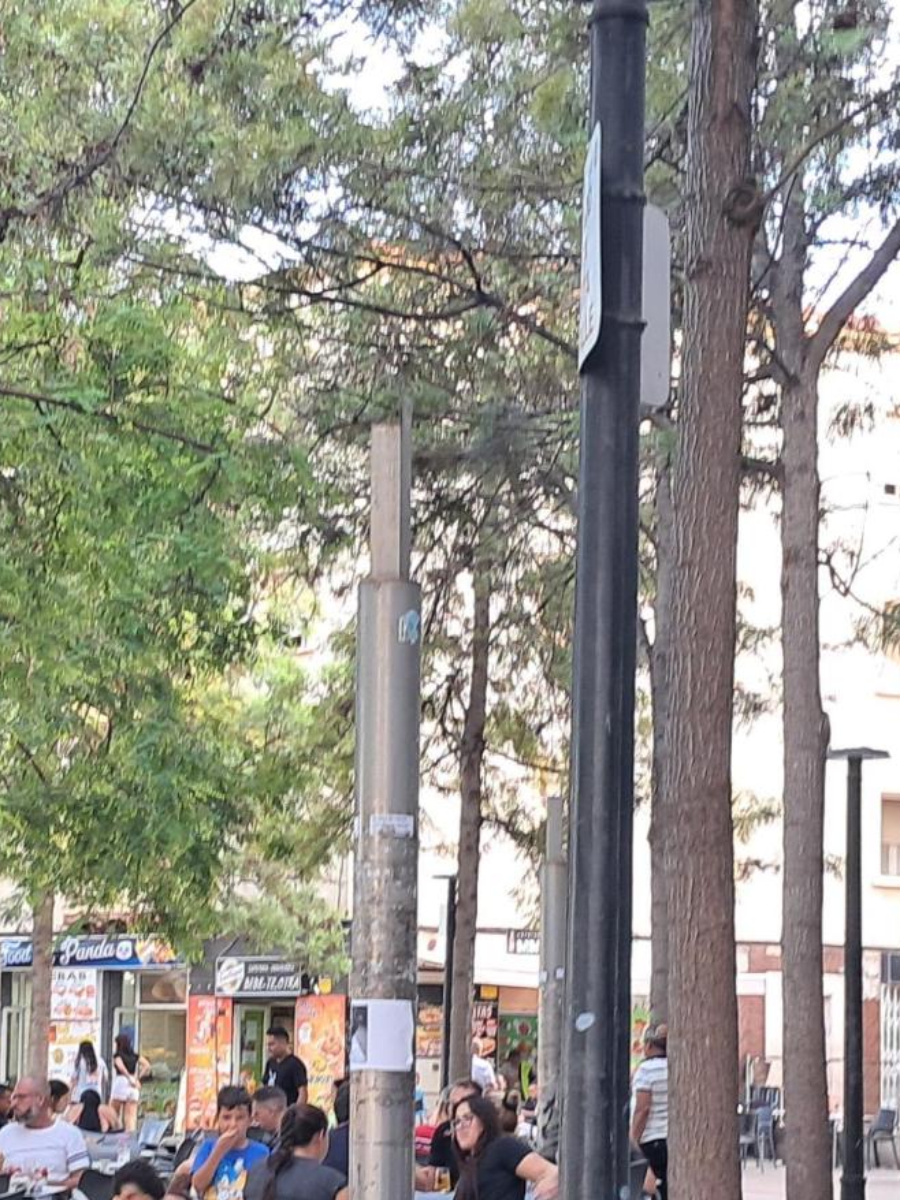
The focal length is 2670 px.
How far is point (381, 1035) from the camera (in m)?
9.117
